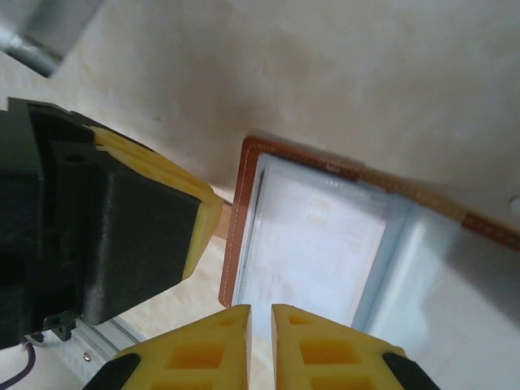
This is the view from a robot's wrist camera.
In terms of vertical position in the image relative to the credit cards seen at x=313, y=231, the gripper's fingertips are further down.
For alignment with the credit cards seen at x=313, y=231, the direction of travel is right.
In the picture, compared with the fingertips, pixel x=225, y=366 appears lower.
